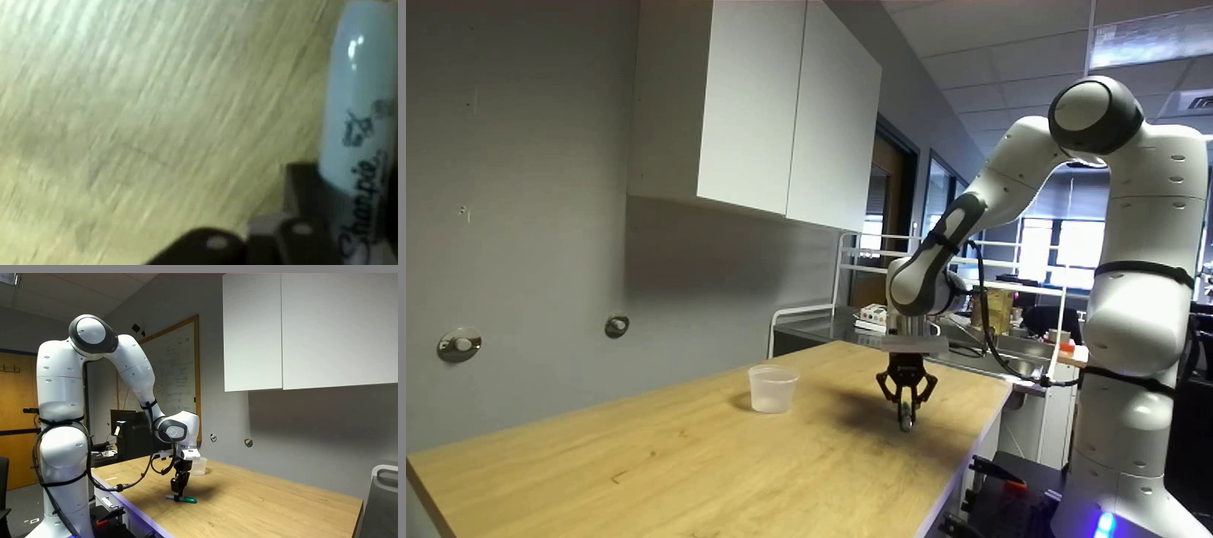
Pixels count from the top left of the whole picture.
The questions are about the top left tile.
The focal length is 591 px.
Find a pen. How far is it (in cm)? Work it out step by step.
Location: (366, 61)
Edge pixels: (320, 143), (394, 151)
Span in the image = √((394 - 320)² + (151 - 143)²) = 74 px
Real span ≈ 2.0 cm
Distance from the camera = focal length × real span / span in the image = 591 × 2.0 / 74 = 16.0 cm
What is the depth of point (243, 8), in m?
0.169
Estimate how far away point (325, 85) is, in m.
0.170
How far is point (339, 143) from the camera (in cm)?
16.0
